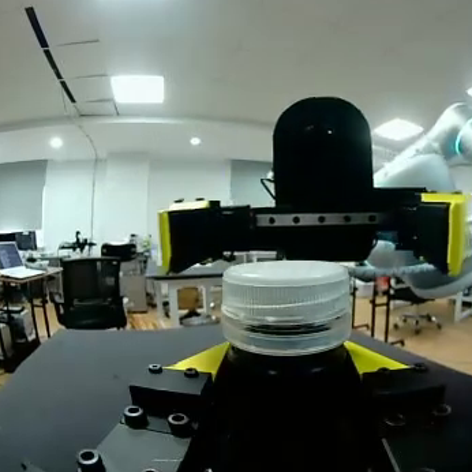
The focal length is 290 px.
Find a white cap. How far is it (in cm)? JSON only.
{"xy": [285, 307], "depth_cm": 8.4}
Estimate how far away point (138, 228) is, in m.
3.081
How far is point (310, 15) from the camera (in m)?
1.364
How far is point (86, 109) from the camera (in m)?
2.049
